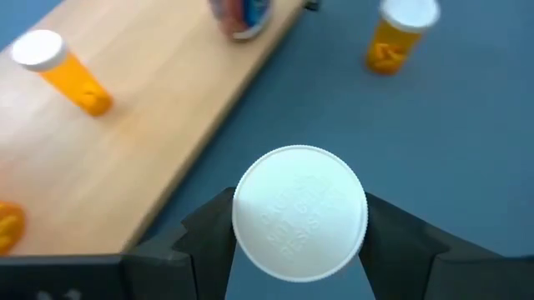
Query: Would pushing the small white cap @ (299,211) toward the small pale bottle @ (42,53) send it rightward in this image?
Result: no
Query: If a marble started at the small pale bottle @ (42,53) and rolled straight toward the left edge of the photo, would it cross the photo's centre line?
Result: no
Query: Which of the small pale bottle @ (42,53) or the small white cap @ (299,211) leaves more empty space between itself and the bottom of the image?
Result: the small pale bottle
Query: If you read the image row by row starting at the top edge, which of the small pale bottle @ (42,53) or the small white cap @ (299,211) comes up first?
Result: the small pale bottle
Query: If a torch held at the camera lights two identical objects, which ends up lit more weakly, the small white cap @ (299,211) or the small pale bottle @ (42,53)?
Result: the small pale bottle
